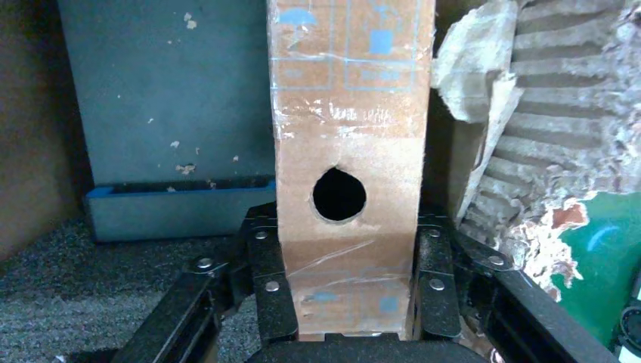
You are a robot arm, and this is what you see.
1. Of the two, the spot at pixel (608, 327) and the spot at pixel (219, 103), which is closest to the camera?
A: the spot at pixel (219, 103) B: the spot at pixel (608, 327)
A
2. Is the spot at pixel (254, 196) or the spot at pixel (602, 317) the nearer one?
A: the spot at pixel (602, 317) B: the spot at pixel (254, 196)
B
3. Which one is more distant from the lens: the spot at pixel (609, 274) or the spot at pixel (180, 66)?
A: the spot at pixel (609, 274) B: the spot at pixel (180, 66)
A
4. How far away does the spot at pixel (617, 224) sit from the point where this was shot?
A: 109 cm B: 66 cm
B
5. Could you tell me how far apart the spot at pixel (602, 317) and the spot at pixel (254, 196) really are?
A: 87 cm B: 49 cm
A
